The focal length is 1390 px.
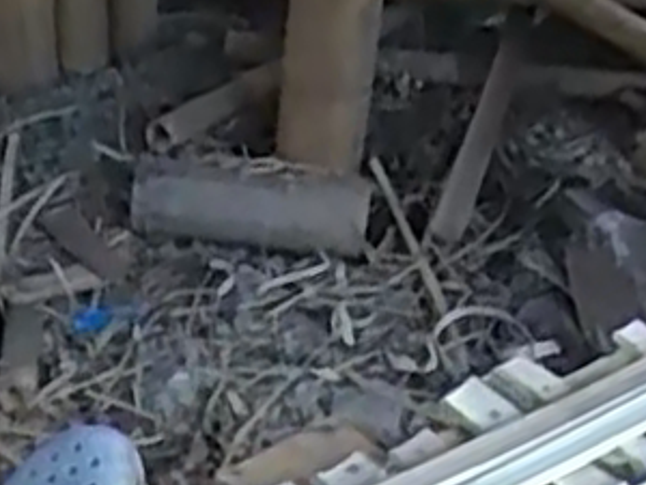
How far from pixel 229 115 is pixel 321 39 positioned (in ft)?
0.59

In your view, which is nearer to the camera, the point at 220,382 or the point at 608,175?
the point at 220,382

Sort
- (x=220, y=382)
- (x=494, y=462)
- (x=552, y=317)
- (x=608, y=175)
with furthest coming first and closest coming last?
1. (x=608, y=175)
2. (x=552, y=317)
3. (x=220, y=382)
4. (x=494, y=462)

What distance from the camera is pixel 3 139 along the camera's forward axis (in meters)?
1.63

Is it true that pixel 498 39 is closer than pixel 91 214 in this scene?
No

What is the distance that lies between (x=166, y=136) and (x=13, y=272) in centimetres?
24.4

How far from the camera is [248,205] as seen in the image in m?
1.50

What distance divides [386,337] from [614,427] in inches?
25.99

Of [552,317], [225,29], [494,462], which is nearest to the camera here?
[494,462]

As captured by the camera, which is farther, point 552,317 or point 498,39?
point 498,39

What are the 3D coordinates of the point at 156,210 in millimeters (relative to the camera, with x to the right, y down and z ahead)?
(-181, -35, 1498)

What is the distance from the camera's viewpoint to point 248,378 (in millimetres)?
1338

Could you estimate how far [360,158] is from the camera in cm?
152.9

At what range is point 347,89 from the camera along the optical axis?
1.49 m

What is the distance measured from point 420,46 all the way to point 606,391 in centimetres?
109.6

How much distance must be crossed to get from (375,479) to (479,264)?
86.7cm

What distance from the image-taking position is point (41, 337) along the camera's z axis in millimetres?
1347

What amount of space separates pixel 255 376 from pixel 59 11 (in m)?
0.78

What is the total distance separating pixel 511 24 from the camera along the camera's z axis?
1.95 meters

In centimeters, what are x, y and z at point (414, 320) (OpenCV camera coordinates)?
(9.3, 7.9, 142.8)

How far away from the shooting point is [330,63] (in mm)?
1486

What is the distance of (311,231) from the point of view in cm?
149.6

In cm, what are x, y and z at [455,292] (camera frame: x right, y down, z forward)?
(14.2, 5.3, 150.8)
